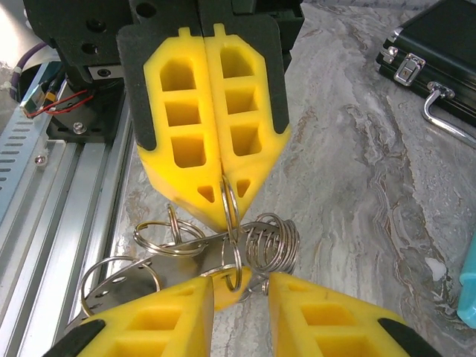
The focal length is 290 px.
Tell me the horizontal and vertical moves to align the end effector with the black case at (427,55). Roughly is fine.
right 25 cm, up 6 cm
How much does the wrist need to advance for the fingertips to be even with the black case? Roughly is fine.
about 34 cm
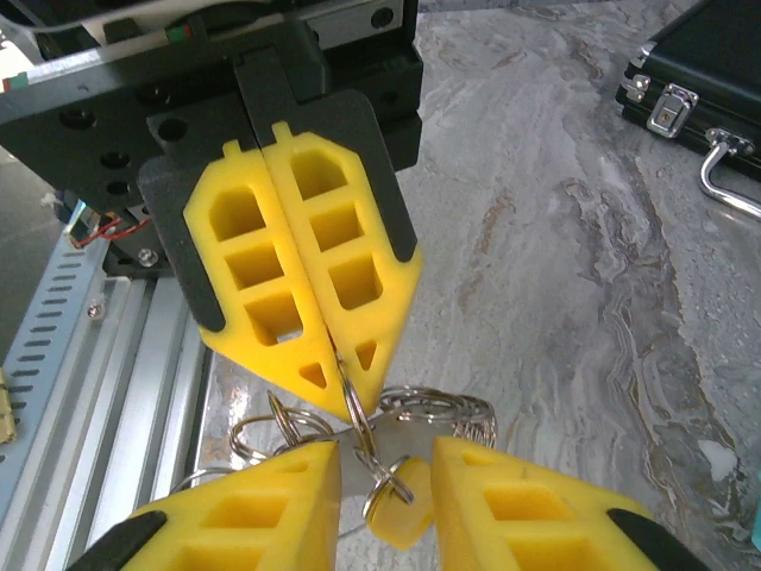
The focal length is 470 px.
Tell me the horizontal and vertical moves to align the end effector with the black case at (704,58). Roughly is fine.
right 25 cm, up 8 cm
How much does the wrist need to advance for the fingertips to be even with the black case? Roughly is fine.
about 33 cm
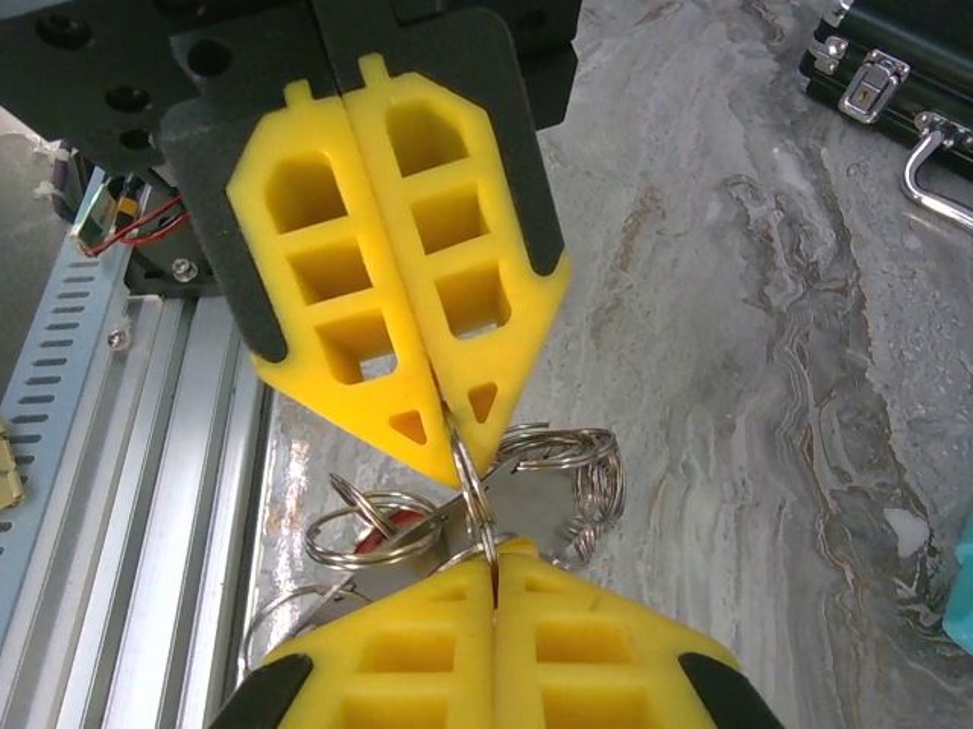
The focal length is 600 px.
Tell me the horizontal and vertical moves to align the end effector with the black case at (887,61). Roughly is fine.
right 24 cm, up 9 cm
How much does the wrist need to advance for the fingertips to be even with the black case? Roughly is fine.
about 33 cm
